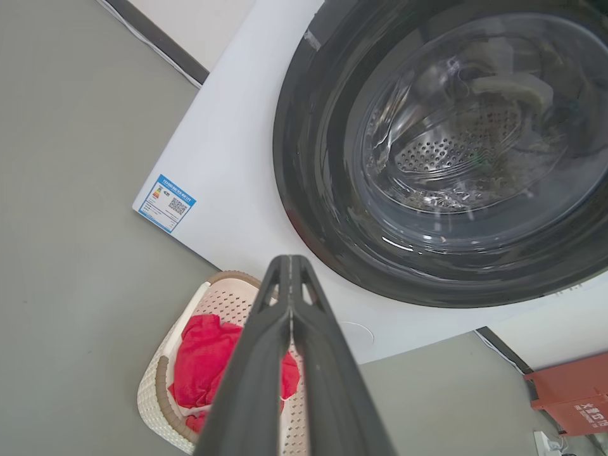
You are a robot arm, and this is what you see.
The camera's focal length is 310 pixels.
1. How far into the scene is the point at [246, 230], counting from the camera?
Approximately 54.7 cm.
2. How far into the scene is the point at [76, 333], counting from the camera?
Approximately 40.7 cm.
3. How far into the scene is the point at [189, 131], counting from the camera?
Approximately 45.0 cm.
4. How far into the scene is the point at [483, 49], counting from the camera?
Approximately 35.1 cm.
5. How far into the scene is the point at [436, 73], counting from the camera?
Approximately 38.0 cm.
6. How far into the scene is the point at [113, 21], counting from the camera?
Approximately 78.2 cm.
